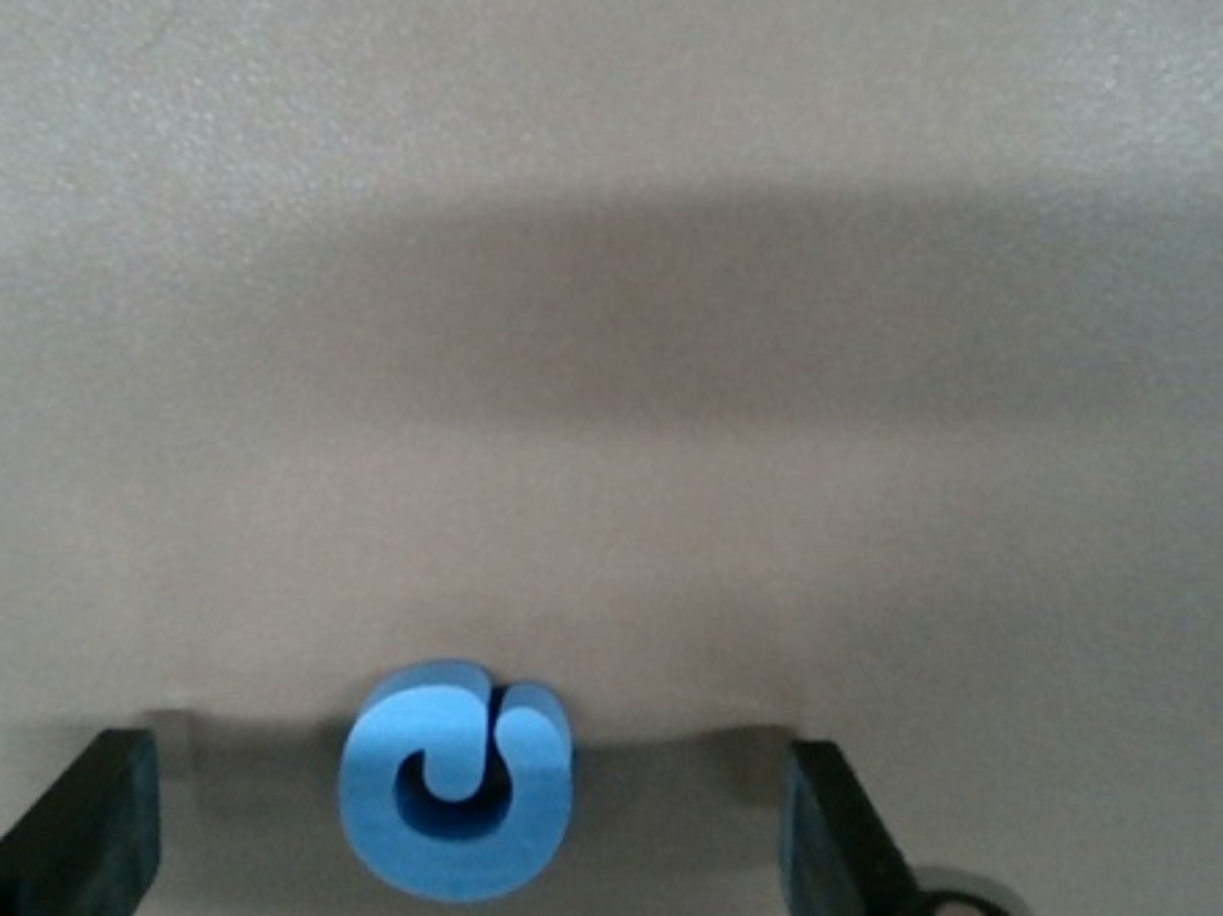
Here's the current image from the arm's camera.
need width of the blue letter seen at (453, 780)
Give it in cm.
About 3.1 centimeters.
In this picture, how far from the camera is the blue letter seen at (453, 780)? Give it in cm.
I'd estimate 14.2 centimeters.
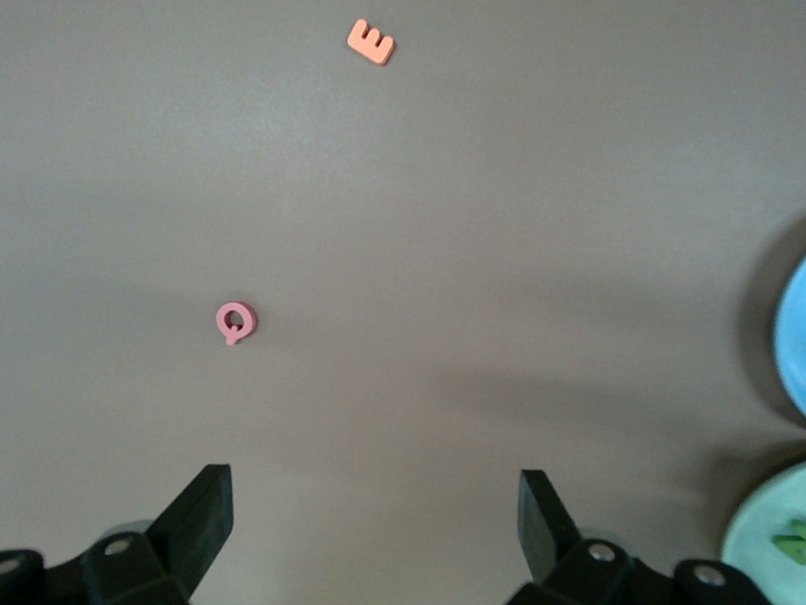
need width of the orange letter seen at (372, 42)
Give it in cm.
About 2.2 centimeters.
In this picture, how far from the camera is the orange letter seen at (372, 42)? Give it in cm.
I'd estimate 36.1 centimeters.
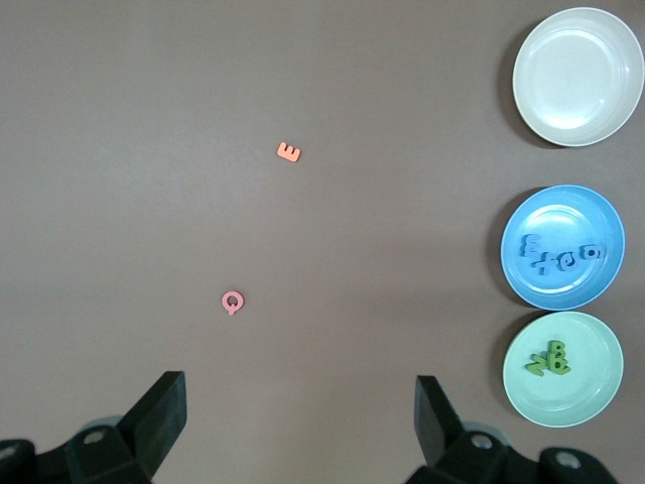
need width of the blue plate seen at (544, 207)
Give it in cm.
About 19.3 centimeters.
In this picture, how far from the camera is the blue plate seen at (544, 207)? Give it in cm.
I'd estimate 61.4 centimeters.
